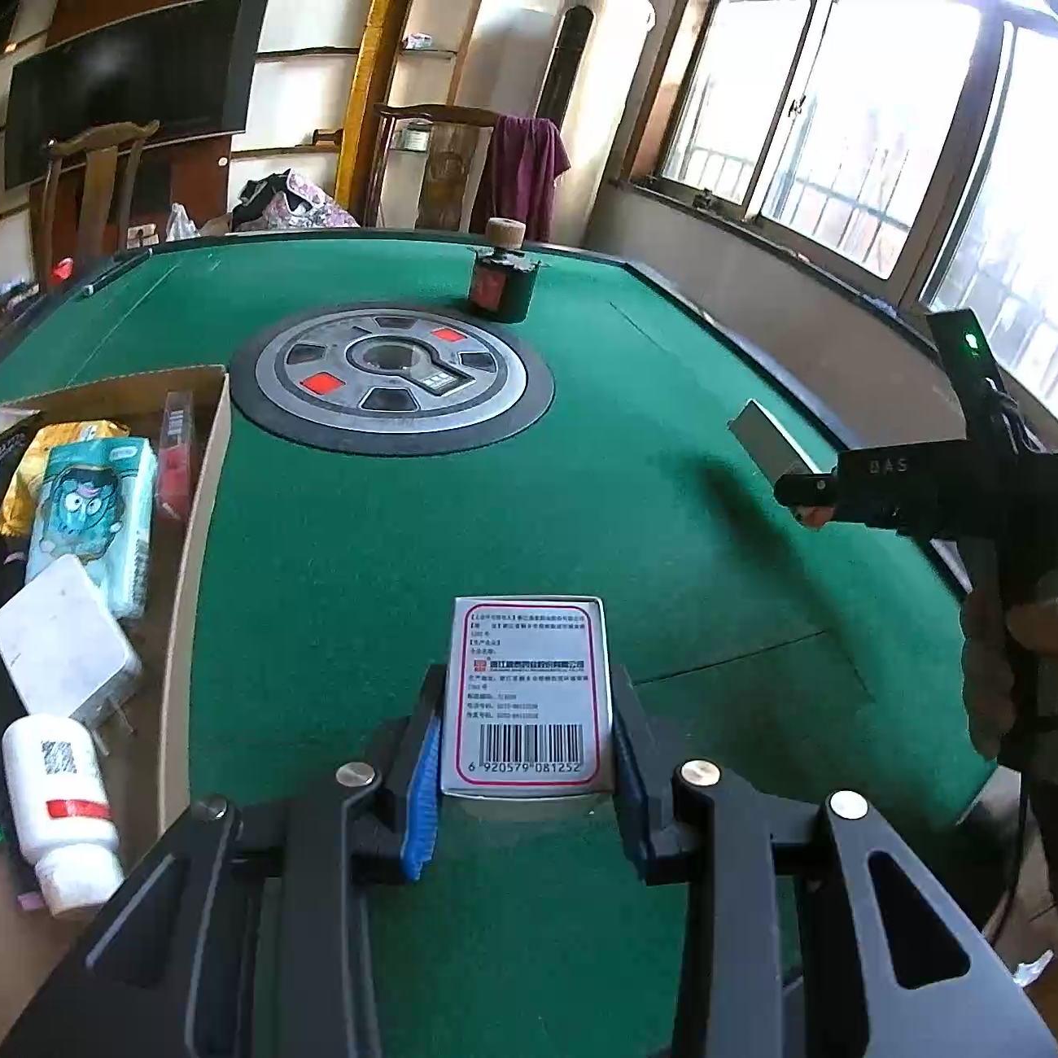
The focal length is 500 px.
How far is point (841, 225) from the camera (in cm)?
107.5
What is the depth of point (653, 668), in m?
0.20
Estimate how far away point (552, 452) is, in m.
0.29
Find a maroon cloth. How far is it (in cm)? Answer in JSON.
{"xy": [526, 176], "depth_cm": 101.5}
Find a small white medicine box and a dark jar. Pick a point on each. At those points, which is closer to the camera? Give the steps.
Small white medicine box: pixel (530, 697), depth ≈ 9.4 cm
Dark jar: pixel (501, 281), depth ≈ 38.8 cm
Comparison: 9.4 < 38.8
Closer: small white medicine box
